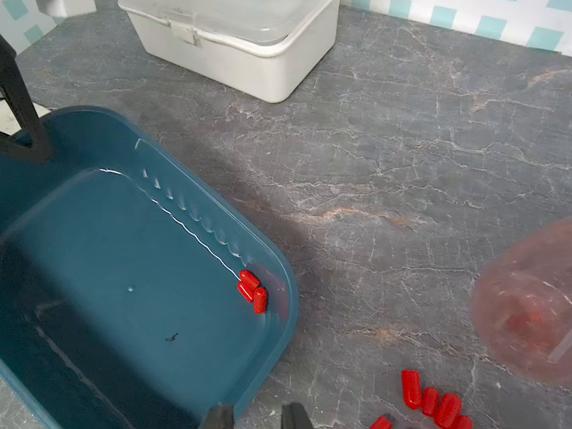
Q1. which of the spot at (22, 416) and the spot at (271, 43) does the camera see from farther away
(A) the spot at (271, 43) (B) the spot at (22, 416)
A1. A

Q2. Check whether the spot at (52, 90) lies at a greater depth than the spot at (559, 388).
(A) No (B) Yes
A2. B

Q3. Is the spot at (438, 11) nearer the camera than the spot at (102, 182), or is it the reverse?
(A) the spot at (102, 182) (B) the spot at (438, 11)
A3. A

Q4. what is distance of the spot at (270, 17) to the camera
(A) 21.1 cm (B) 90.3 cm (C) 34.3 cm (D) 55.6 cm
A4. C

